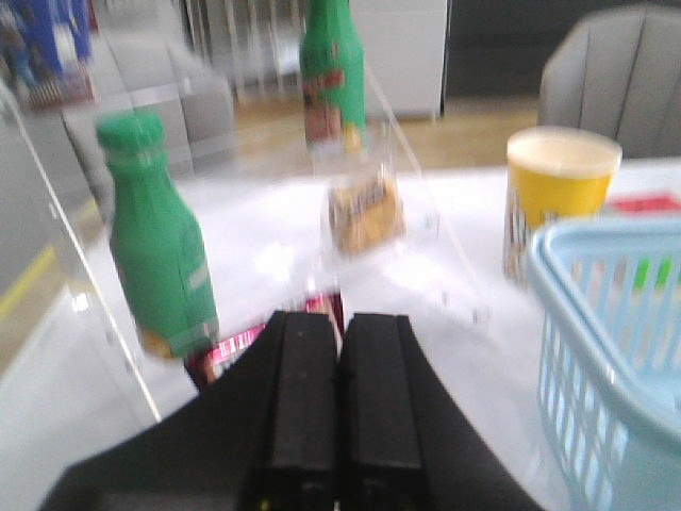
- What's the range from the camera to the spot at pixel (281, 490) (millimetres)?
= 72
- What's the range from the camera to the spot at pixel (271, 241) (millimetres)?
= 787
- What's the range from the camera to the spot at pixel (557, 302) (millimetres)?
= 353
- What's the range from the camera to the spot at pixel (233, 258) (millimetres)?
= 753
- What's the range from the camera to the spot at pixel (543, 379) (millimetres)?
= 467
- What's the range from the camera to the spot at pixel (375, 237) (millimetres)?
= 545
